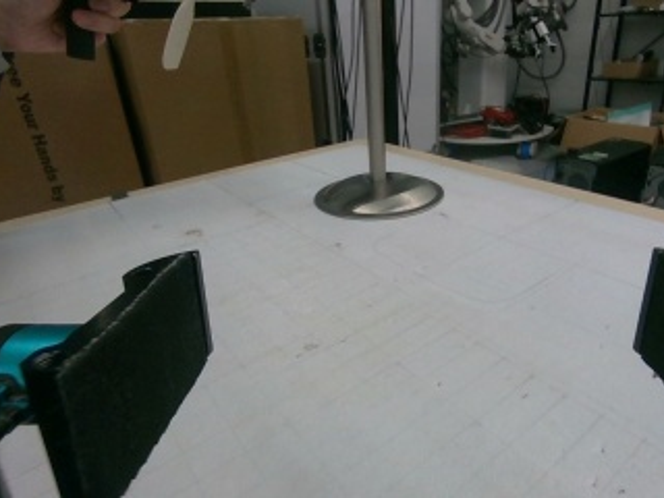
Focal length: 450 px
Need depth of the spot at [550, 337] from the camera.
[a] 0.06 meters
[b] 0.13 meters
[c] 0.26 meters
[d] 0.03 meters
[c]
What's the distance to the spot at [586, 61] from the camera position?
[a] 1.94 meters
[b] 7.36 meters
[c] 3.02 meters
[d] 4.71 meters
[c]
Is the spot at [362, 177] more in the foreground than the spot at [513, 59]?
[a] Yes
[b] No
[a]
